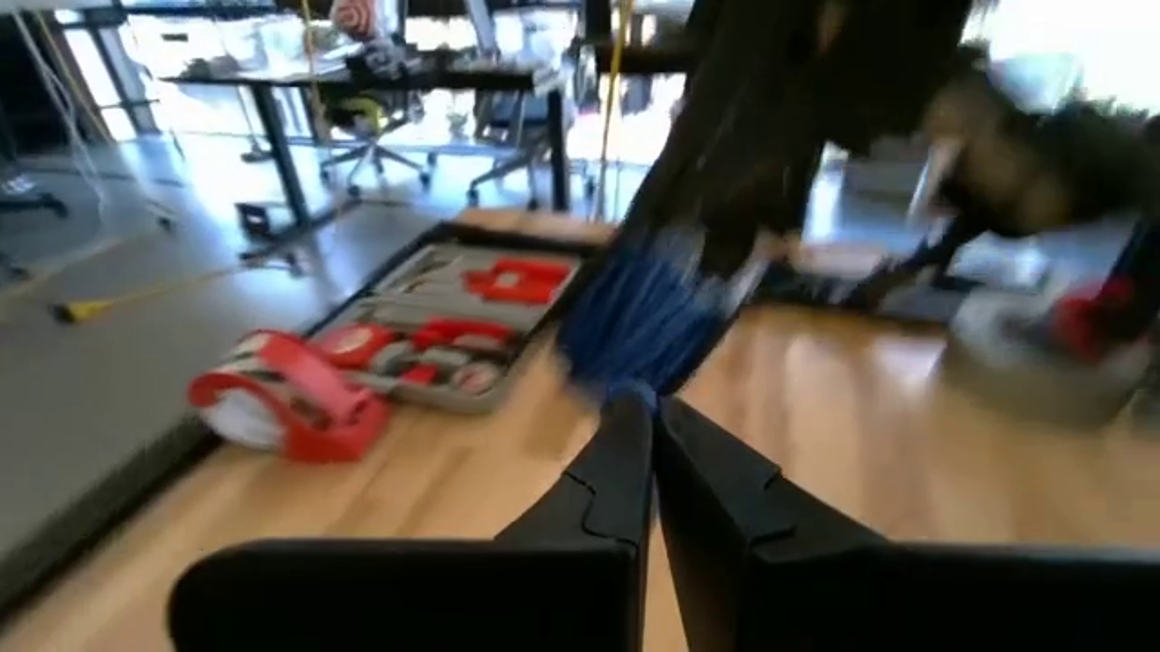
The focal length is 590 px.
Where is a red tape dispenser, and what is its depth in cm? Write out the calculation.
Pixel: (276, 399)
Opposite edges: (227, 361), (356, 459)
Size in pixels = sqrt((356 - 227)^2 + (459 - 361)^2) = 162 px
Physical size ≈ 11.8 cm
Depth = focal length * physical size / size in pixels = 590 * 11.8 / 162 = 43.0 cm
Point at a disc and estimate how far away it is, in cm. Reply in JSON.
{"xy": [1041, 386], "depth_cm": 44.8}
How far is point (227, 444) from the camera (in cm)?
47.7
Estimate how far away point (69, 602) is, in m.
0.369
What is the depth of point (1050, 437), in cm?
45.3
